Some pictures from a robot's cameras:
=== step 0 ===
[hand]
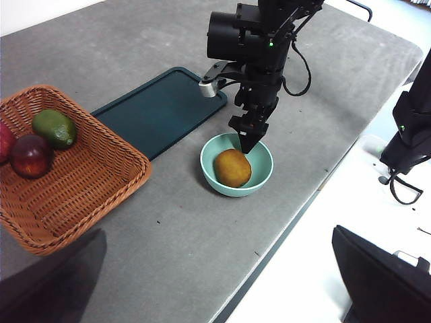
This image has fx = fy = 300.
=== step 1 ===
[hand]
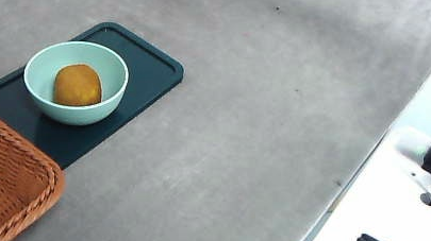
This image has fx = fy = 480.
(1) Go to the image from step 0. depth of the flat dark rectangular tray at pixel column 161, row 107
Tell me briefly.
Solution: I'd estimate 62.8 cm.
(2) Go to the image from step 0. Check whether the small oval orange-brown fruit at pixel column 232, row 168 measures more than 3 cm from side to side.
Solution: Yes
